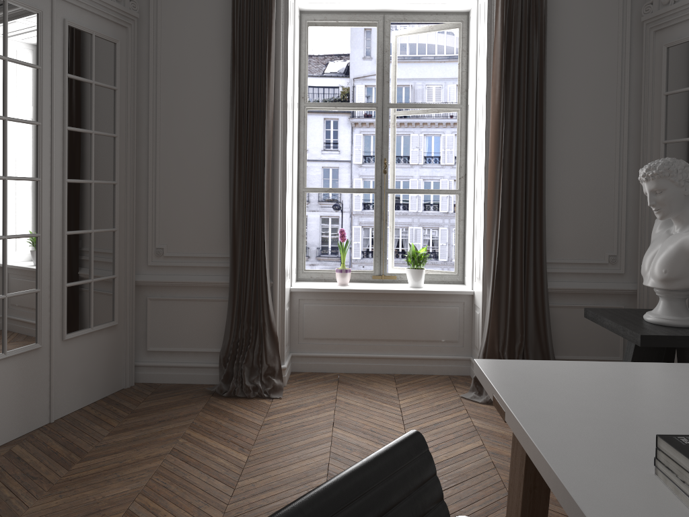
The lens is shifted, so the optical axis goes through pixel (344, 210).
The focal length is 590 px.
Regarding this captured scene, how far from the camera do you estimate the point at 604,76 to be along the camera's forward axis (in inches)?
173

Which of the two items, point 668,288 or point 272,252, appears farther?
point 272,252

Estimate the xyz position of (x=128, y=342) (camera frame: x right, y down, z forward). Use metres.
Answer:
(-1.59, 0.98, 4.38)

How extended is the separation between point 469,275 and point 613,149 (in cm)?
148

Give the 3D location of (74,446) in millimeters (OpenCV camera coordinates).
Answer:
(-1519, 1329, 3344)

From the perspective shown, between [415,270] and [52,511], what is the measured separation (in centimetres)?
303

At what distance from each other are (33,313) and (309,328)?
206cm

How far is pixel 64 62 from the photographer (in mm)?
3737

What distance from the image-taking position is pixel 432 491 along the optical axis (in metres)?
1.22

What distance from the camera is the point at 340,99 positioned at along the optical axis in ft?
26.1

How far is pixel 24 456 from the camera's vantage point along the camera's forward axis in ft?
10.5

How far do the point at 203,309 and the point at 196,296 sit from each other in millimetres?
112

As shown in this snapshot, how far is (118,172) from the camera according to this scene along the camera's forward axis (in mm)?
4233

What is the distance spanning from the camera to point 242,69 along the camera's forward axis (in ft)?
14.4

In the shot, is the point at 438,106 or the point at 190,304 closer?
the point at 190,304

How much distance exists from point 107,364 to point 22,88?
6.40 ft

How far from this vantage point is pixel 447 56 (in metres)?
7.90

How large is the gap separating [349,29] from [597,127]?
437cm

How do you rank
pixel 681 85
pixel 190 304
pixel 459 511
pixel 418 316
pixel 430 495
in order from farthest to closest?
pixel 418 316 > pixel 190 304 > pixel 681 85 > pixel 459 511 > pixel 430 495

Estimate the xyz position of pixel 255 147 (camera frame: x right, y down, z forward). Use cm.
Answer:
(-66, -46, 438)

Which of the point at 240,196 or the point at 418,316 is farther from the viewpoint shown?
the point at 418,316

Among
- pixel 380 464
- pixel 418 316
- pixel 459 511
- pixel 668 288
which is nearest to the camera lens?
pixel 380 464

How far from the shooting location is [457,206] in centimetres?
526
